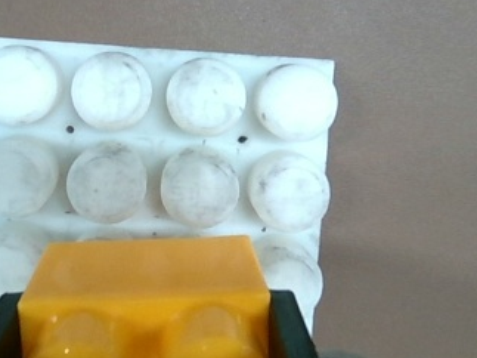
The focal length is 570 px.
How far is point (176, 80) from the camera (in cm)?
18.6
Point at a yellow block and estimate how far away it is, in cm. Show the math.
Pixel: (148, 323)
Opposite edges: (24, 344), (266, 340)
Span in pixels = sqrt((266 - 24)^2 + (344 - 340)^2) = 242 px
Actual span: about 5.8 cm
Distance from the camera = focal length * actual span / span in pixels = 570 * 5.8 / 242 = 13.7 cm
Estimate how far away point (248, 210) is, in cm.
20.0
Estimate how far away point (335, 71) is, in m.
0.210
